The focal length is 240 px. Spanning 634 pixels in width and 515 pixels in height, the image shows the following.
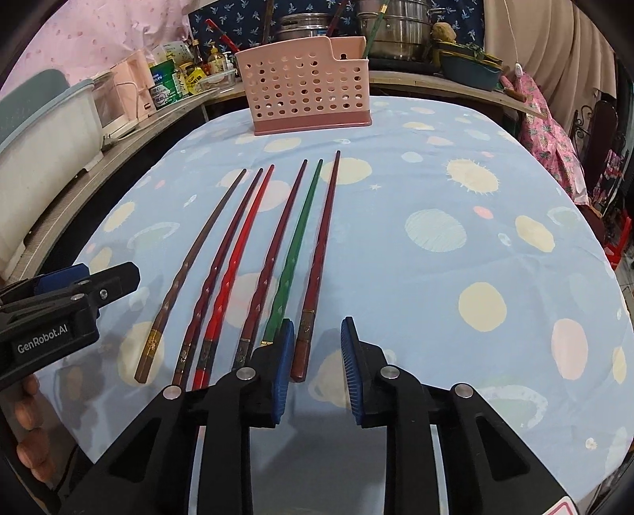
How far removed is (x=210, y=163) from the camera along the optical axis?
0.297 m

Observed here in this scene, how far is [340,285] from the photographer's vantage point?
15.0cm

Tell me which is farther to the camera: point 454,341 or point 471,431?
point 454,341

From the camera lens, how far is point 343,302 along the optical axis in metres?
0.143

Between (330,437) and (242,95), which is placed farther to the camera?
(242,95)

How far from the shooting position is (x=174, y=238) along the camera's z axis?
203mm

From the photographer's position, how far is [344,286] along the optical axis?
0.490 feet

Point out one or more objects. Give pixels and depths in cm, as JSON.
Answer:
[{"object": "basket", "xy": [307, 97], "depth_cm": 28.7}, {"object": "chopsticks", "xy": [269, 263], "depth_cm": 16.6}]

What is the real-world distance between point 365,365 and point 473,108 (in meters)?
0.872

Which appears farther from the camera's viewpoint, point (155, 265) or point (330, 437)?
point (155, 265)

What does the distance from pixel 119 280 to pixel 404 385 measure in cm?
15.0

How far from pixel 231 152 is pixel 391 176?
22.7 centimetres

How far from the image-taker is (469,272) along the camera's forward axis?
0.464 feet

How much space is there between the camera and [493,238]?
0.157 m

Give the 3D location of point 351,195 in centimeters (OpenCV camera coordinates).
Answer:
(2.8, -6.2, 20.5)

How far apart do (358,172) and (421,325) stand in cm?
16.3

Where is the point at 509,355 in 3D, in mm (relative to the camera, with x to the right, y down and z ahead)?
(110, 51, 103)

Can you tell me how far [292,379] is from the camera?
11.6 centimetres
